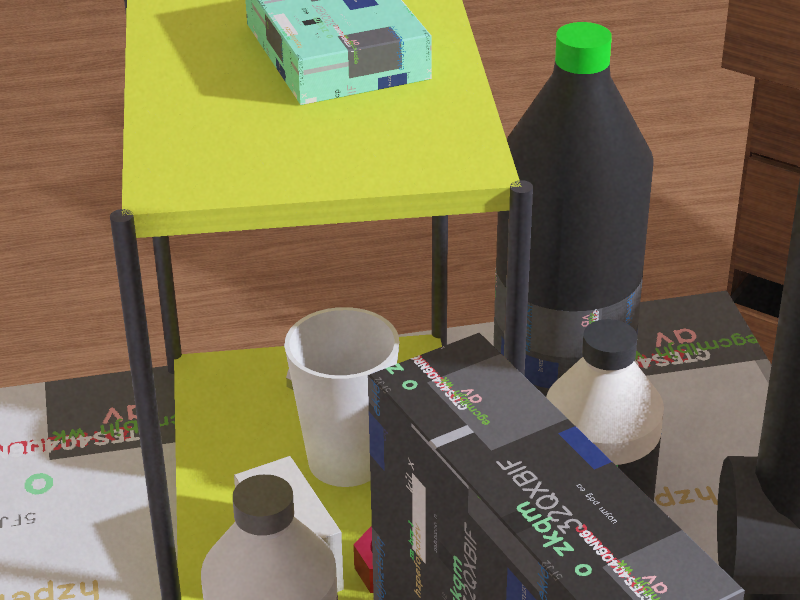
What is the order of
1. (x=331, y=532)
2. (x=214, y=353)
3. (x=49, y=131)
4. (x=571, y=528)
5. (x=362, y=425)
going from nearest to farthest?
(x=571, y=528)
(x=331, y=532)
(x=362, y=425)
(x=214, y=353)
(x=49, y=131)

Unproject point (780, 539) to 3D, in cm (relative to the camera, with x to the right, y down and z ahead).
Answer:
(17.0, 10.7, 75.5)

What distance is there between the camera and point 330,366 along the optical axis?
3.534ft

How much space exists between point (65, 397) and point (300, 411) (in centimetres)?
20.5

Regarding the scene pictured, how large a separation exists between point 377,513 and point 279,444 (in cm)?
34.1

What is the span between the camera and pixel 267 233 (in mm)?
2751

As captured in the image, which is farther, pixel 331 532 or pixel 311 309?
pixel 311 309

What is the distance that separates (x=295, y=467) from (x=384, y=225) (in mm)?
1766

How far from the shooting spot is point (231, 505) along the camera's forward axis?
105.9 cm

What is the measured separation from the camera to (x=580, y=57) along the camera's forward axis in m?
0.915

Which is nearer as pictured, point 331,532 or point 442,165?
point 442,165

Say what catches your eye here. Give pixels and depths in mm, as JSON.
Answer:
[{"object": "box", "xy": [341, 45], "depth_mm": 852}]

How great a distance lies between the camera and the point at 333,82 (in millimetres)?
855

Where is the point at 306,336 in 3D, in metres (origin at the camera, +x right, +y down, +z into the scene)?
(-0.058, 0.023, 1.055)

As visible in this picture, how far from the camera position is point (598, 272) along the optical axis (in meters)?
0.967

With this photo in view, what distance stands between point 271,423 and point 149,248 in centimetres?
163.9

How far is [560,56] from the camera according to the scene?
3.026ft

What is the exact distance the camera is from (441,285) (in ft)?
3.818
